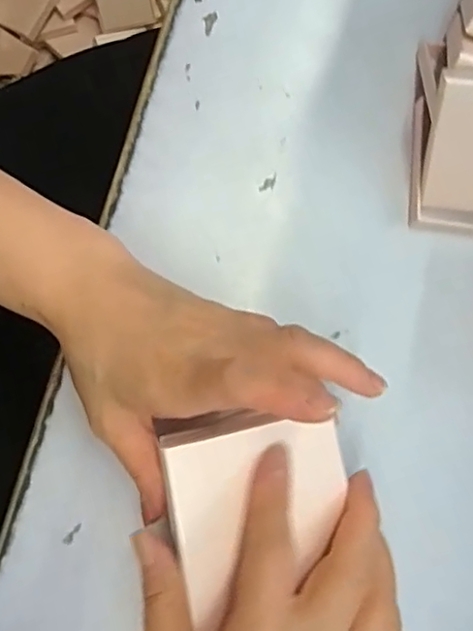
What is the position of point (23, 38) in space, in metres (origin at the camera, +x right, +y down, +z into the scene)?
(-0.306, -0.398, 0.801)

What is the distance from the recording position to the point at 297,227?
33.7 cm

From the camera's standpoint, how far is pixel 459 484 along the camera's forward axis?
0.338 meters

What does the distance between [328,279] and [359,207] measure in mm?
45

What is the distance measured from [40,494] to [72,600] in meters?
0.050

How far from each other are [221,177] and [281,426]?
13.9cm

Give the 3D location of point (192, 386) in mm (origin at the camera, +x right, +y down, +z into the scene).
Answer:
(-18, 26, 249)

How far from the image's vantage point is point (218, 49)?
0.337 metres

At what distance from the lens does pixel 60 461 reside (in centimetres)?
31.9

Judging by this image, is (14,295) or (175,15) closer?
(14,295)

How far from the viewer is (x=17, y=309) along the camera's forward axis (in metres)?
0.279

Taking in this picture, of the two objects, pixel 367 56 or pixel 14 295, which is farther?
pixel 367 56

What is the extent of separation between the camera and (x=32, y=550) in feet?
1.034

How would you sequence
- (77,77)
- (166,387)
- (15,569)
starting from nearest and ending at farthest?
(166,387), (15,569), (77,77)

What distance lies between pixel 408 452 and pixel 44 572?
19.2cm

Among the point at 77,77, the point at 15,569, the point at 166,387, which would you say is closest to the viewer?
the point at 166,387

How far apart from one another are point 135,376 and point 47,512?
10.1 centimetres

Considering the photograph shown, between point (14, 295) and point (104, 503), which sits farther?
point (104, 503)

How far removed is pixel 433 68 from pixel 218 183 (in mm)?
145

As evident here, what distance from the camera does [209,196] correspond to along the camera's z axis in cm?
33.1

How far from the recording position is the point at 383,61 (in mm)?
338

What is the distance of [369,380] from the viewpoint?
270 mm

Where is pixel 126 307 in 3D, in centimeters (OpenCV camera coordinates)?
(-4.9, -0.5, 27.3)
